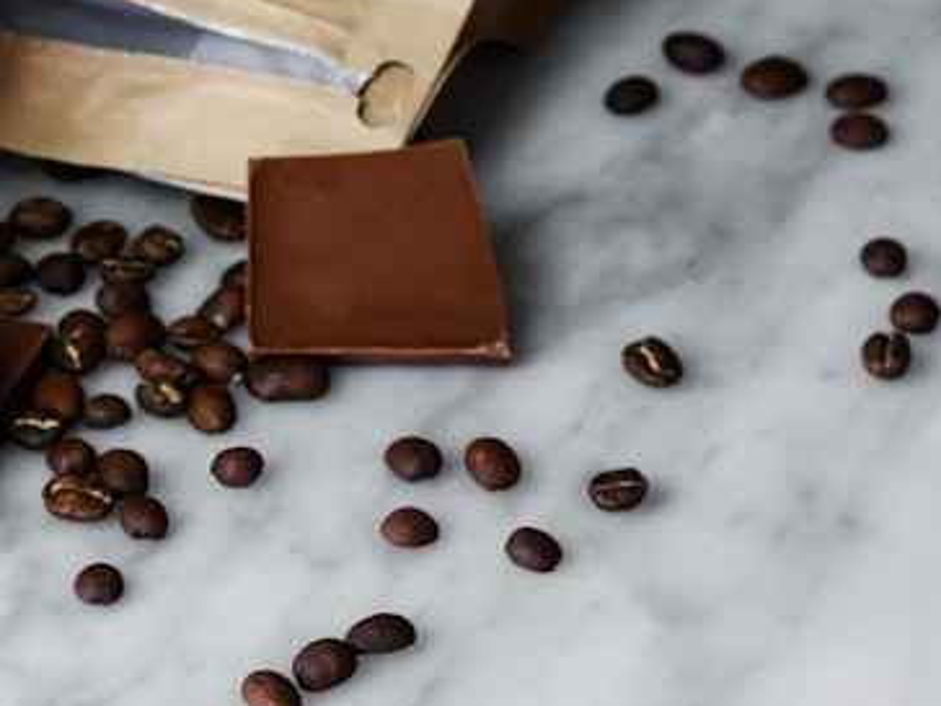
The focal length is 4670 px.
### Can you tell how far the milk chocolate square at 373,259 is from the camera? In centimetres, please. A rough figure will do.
70

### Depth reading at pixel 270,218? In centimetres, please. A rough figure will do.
70

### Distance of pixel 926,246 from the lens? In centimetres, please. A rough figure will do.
73

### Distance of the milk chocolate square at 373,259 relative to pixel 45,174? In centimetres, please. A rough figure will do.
6

